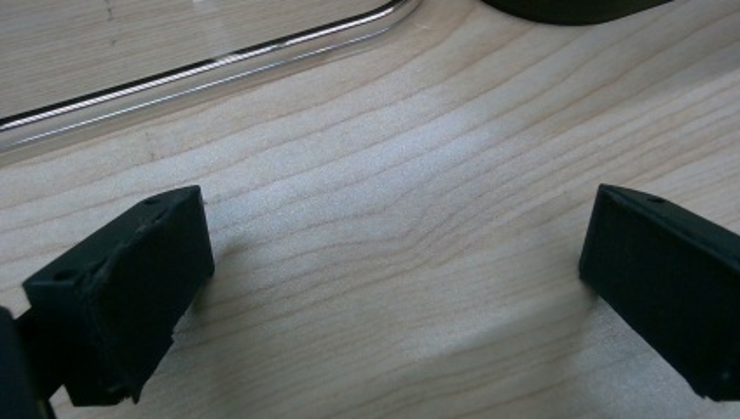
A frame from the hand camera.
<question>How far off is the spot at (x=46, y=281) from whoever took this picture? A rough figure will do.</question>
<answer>5 cm</answer>
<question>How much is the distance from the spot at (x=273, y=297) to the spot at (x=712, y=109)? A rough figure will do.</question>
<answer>15 cm</answer>
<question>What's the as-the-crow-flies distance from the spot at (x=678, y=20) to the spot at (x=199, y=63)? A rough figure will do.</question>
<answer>17 cm</answer>
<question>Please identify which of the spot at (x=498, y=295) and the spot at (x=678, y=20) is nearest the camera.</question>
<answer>the spot at (x=498, y=295)</answer>
